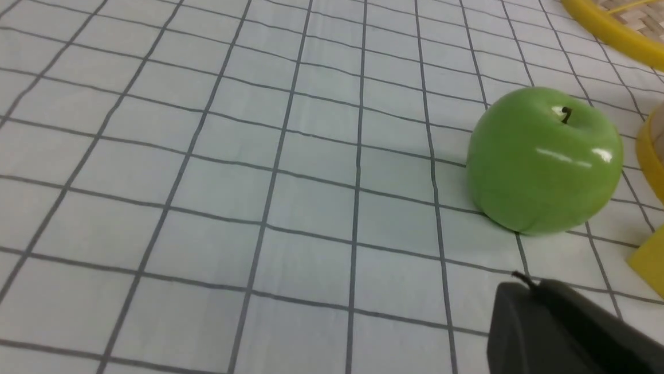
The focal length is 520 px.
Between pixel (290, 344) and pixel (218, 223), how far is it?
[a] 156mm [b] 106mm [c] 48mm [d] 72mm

d

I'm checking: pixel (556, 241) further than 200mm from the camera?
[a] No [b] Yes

b

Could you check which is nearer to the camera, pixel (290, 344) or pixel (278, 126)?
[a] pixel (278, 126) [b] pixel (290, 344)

b

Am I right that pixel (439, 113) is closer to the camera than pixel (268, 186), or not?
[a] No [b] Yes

a

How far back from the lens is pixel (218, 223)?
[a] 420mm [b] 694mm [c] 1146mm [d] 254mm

d

